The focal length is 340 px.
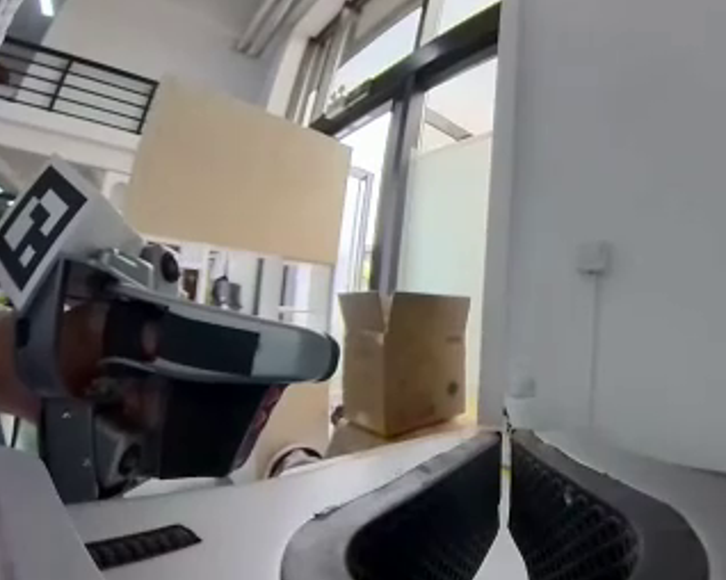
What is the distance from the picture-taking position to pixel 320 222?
5.990 ft

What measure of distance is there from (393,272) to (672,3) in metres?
1.77

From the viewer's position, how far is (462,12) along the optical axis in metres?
1.93

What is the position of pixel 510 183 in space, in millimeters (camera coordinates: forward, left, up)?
(999, -454, 345)

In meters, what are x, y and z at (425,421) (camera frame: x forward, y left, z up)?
(1.073, -0.181, -0.422)

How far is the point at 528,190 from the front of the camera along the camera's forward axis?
958mm

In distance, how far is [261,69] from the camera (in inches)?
202.97

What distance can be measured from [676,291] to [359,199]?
111.27 inches

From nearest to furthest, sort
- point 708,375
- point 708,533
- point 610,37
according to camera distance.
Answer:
point 708,533
point 708,375
point 610,37

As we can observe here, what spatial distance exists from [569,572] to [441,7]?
302.1cm

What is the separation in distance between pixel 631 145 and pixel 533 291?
0.51m

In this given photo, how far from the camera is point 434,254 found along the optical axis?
179.1cm

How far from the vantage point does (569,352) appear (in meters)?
0.81

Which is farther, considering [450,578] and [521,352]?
[521,352]

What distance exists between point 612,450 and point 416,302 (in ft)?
2.29

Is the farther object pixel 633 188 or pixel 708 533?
pixel 633 188

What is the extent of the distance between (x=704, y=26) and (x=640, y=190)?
1.796ft

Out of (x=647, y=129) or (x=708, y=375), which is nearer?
(x=708, y=375)

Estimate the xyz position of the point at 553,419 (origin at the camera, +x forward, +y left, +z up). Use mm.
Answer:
(831, -503, -378)

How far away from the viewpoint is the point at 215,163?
1538 millimetres

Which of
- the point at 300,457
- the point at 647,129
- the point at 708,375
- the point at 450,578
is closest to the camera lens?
the point at 450,578

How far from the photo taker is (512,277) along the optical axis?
98.8 centimetres

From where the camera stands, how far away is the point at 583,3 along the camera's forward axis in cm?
79.3
